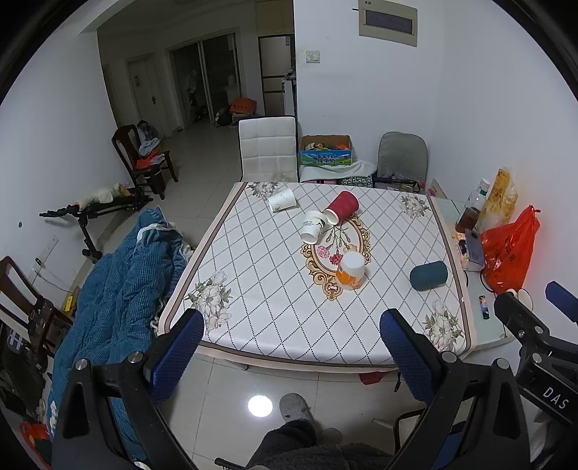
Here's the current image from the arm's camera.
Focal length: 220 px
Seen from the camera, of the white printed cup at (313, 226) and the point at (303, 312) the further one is the white printed cup at (313, 226).
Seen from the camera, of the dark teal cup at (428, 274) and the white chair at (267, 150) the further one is the white chair.
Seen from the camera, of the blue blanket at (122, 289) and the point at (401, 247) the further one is the blue blanket at (122, 289).
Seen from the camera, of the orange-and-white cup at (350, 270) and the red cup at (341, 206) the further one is the red cup.
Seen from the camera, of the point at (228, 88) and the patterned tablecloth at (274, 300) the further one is the point at (228, 88).
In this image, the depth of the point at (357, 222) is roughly 81.2 centimeters.
